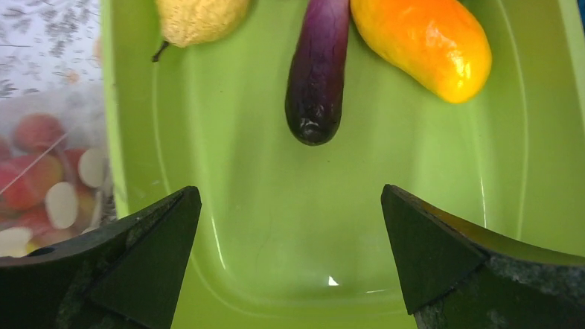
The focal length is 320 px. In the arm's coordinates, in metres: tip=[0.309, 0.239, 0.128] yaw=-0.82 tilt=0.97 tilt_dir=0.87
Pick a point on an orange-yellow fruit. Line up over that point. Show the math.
Orange-yellow fruit: pixel (419, 27)
Spot straight below the gripper: (315, 188)
Gap right in the image ≈ 0.075 m
Gap up in the image ≈ 0.107 m
Image right, in the arm's axes = (cos(yaw), sin(yaw)) = (cos(-0.82), sin(-0.82)) = (0.682, -0.731)
Image up, in the arm's axes = (-sin(yaw), cos(yaw)) = (0.731, 0.682)
Move = gap right * image right + gap up * image up = 0.075 * (0.682, -0.731) + 0.107 * (0.731, 0.682) = (0.129, 0.018) m
New position = tip + move = (0.309, 0.239) + (0.129, 0.018) = (0.438, 0.257) m
Distance to move = sqrt(0.129^2 + 0.018^2) = 0.130 m
Already lined up (within 0.02 m)? 0.130 >= 0.02, so no
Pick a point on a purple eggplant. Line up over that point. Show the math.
Purple eggplant: pixel (313, 98)
Spot straight below the gripper: (315, 188)
Gap right in the image ≈ 0.003 m
Gap up in the image ≈ 0.064 m
Image right, in the arm's axes = (cos(yaw), sin(yaw)) = (cos(-0.82), sin(-0.82)) = (0.682, -0.731)
Image up, in the arm's axes = (-sin(yaw), cos(yaw)) = (0.731, 0.682)
Move = gap right * image right + gap up * image up = 0.003 * (0.682, -0.731) + 0.064 * (0.731, 0.682) = (0.049, 0.041) m
New position = tip + move = (0.309, 0.239) + (0.049, 0.041) = (0.358, 0.280) m
Distance to move = sqrt(0.049^2 + 0.041^2) = 0.064 m
Already lined up (within 0.02 m)? 0.064 >= 0.02, so no
